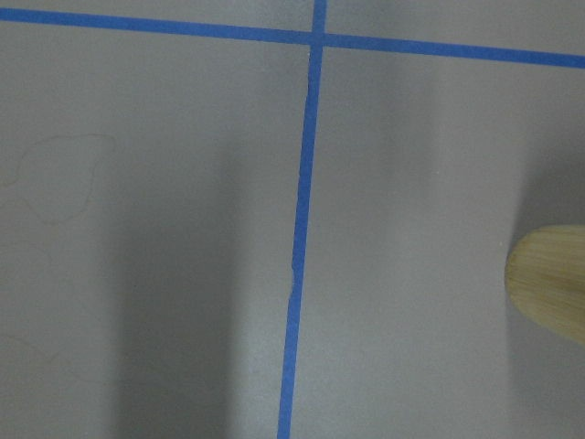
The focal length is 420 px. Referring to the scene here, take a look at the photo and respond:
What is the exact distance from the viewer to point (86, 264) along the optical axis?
1.105ft

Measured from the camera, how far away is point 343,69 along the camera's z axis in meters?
0.332

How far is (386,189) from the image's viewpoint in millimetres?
334

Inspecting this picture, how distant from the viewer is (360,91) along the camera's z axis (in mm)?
333

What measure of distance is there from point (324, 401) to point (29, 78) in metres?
0.348

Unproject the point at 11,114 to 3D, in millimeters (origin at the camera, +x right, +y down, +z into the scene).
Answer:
(-224, -82, 334)

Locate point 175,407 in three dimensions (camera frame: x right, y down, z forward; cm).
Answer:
(-9.5, 15.1, 33.8)

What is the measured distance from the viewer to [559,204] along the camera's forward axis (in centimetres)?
33.4

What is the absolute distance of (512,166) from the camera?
1.094 feet

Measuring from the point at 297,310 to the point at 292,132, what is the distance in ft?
0.464

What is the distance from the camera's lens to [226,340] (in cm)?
33.7

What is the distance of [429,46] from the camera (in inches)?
13.06

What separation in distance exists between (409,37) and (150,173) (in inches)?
9.05

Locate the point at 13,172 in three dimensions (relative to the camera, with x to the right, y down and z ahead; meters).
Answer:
(-0.223, -0.036, 0.335)

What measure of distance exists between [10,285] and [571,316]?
0.404m

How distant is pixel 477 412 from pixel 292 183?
9.24 inches

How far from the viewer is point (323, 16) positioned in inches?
13.06

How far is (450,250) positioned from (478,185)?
5.6cm
